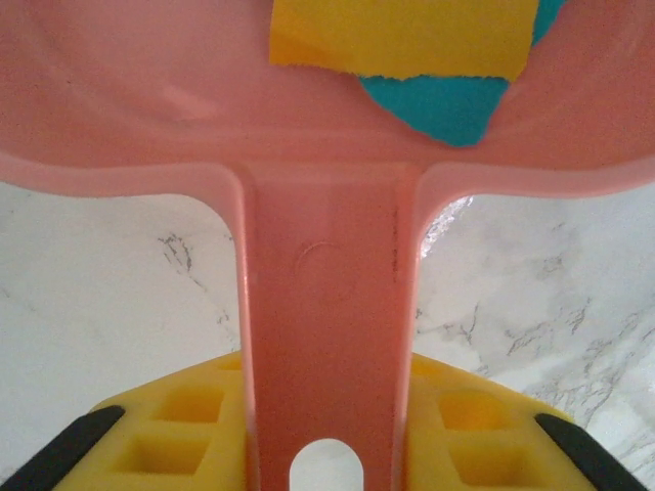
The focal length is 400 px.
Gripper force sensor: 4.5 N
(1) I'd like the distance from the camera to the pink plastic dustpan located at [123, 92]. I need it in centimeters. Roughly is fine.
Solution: Roughly 9 cm from the viewpoint.
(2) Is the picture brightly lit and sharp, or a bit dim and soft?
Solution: A bit dim and soft
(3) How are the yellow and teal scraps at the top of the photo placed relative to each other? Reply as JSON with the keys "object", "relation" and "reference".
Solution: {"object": "yellow scrap", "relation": "on top of", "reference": "teal scrap"}
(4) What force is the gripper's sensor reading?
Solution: 4.5 N
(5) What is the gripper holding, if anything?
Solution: The handle of a pink dustpan
